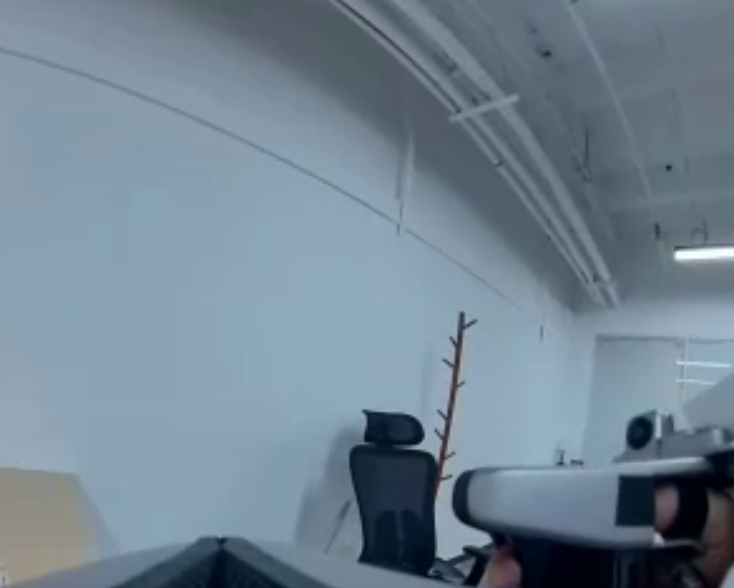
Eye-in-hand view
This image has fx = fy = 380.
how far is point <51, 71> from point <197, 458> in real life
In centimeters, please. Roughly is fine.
146
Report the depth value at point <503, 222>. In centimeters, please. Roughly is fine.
324
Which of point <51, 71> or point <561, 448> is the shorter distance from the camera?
point <51, 71>
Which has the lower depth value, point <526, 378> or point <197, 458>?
point <197, 458>
